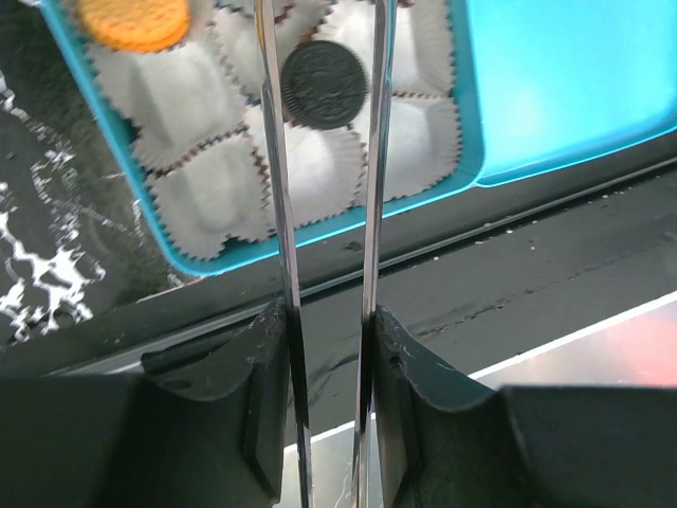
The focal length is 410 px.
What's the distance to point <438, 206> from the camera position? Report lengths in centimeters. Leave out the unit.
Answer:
30.1
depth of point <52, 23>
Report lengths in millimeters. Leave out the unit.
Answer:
167
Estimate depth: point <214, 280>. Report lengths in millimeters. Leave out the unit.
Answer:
288
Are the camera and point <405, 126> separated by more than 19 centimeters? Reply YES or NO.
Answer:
YES.
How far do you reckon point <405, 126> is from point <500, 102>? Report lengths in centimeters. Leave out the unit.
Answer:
8.2
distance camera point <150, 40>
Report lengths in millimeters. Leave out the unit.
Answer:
188
